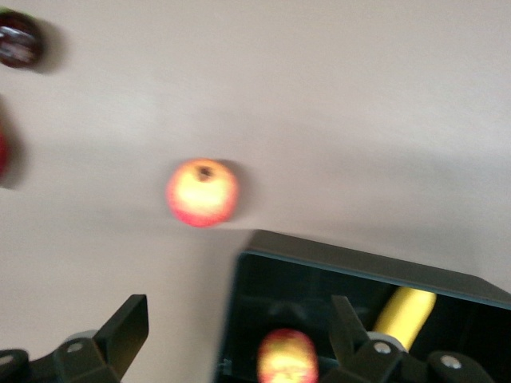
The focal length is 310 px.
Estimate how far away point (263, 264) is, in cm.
40.7
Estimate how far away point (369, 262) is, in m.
0.345
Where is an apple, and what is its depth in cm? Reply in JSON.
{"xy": [203, 187], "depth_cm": 32.1}
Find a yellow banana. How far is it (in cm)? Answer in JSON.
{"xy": [407, 310], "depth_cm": 36.2}
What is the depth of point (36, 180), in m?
0.414
